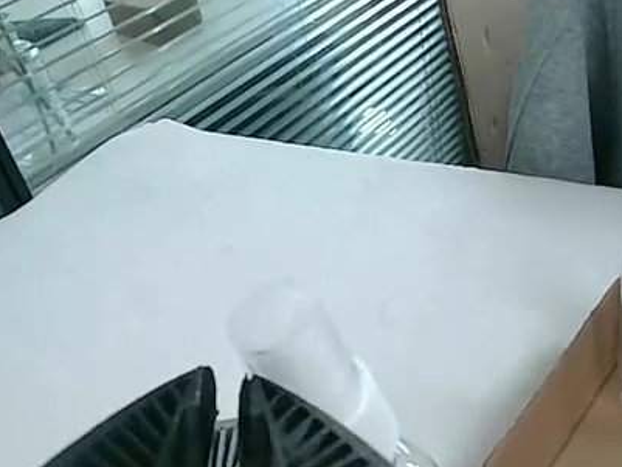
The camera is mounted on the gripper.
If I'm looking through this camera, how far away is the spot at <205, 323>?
50.1 cm
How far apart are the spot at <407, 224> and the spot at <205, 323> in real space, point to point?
17.6 cm
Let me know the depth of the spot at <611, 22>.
53.1 cm
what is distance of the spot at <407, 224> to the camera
55.3 cm
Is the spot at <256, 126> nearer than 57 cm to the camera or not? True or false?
False
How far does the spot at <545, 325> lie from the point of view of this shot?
44.2 cm
